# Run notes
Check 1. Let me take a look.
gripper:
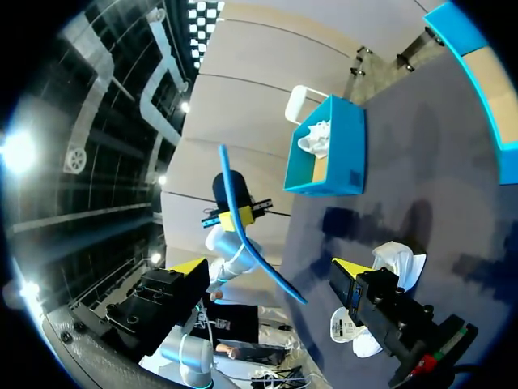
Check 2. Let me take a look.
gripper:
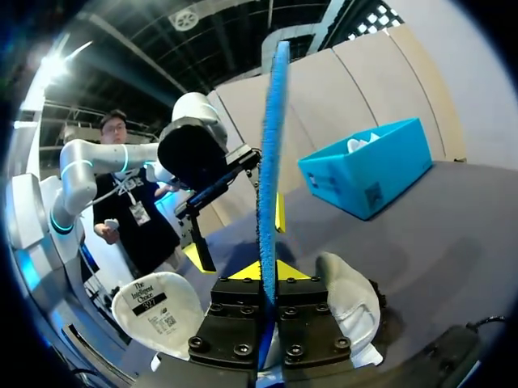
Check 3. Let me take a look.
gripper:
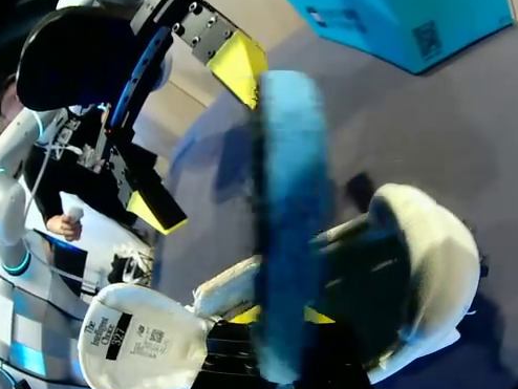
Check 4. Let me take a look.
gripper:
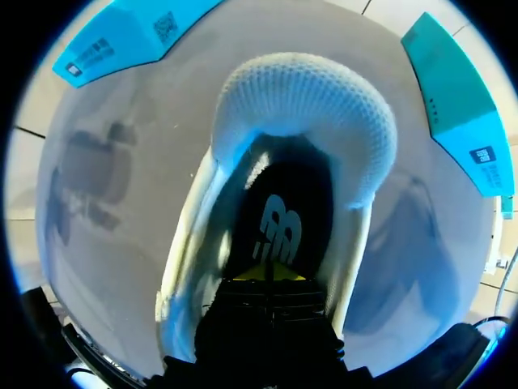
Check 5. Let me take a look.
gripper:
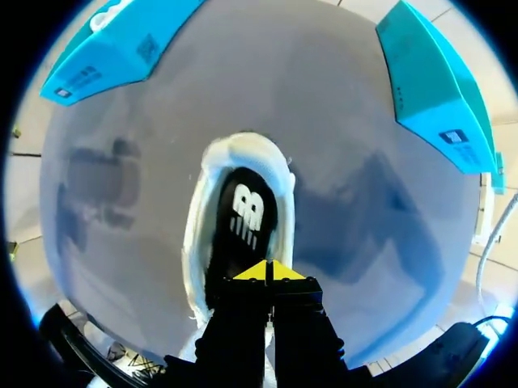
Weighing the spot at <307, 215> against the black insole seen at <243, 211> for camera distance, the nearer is the black insole seen at <243, 211>.
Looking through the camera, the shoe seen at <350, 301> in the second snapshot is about 85 mm away.
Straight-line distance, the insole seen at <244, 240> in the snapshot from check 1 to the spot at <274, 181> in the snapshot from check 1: 1714 mm.
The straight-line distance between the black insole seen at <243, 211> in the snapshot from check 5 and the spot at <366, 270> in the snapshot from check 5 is 212 mm.
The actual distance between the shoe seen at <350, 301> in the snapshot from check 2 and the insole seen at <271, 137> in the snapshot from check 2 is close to 104 mm.
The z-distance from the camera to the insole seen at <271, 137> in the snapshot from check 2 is 68 mm.
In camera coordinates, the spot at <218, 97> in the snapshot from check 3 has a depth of 747 mm.
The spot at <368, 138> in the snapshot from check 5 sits 202 mm from the camera.
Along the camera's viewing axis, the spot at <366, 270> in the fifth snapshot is 220 mm out.
